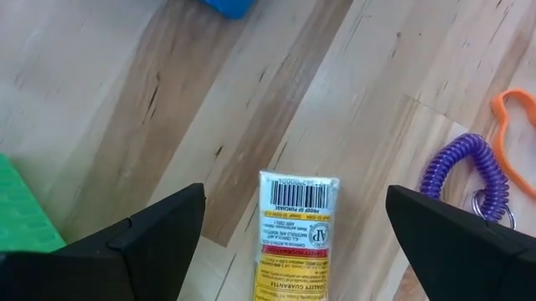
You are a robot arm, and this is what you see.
> I'm trying to figure out where the yellow pack is compared to the tips of the gripper fingers. Can you give me x, y, z in cm? The axes follow the camera: x right, y down, z forward.
(0.2, 0.1, 1.0)
> where's the purple coil relative to the fingertips? xyz in cm, axes x right, y down, z forward
(9.2, -2.3, 2.7)
